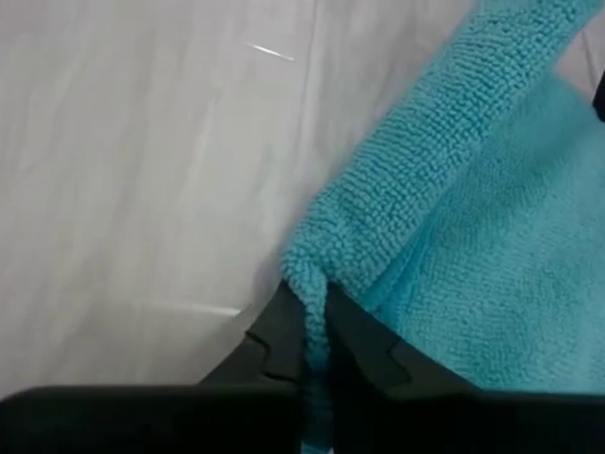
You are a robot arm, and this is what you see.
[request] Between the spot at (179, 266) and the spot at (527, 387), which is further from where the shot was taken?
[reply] spot at (527, 387)
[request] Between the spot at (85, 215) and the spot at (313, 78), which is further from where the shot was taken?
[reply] spot at (313, 78)
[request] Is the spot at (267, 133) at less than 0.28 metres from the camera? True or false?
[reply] true
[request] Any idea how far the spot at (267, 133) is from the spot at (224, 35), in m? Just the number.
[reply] 0.033
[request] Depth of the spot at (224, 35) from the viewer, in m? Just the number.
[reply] 0.120
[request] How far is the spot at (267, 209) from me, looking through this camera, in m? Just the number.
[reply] 0.111
